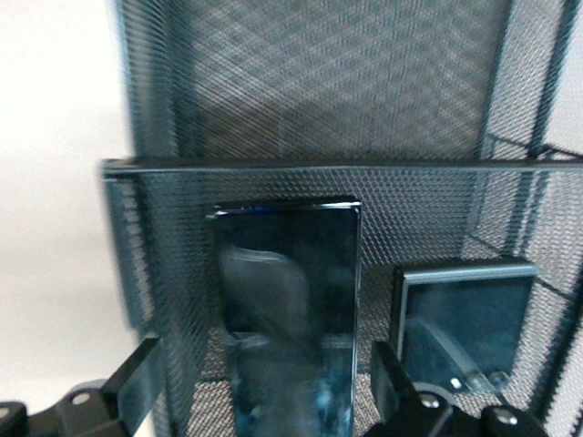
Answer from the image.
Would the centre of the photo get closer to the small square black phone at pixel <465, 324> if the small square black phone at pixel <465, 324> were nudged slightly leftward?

Yes

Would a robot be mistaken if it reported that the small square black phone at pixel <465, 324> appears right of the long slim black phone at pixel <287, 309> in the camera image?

No

